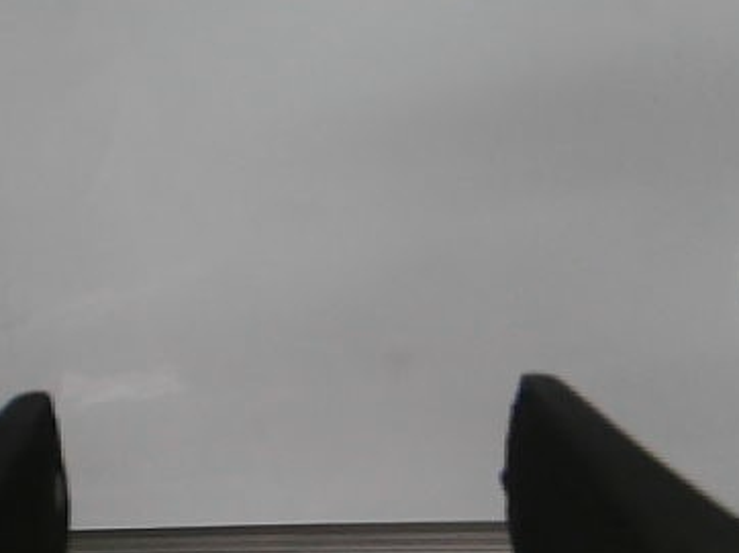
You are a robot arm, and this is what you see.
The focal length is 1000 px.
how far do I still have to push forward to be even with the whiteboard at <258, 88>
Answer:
The along-axis distance from the fingertips to the whiteboard at <258, 88> works out to 21.6 cm.
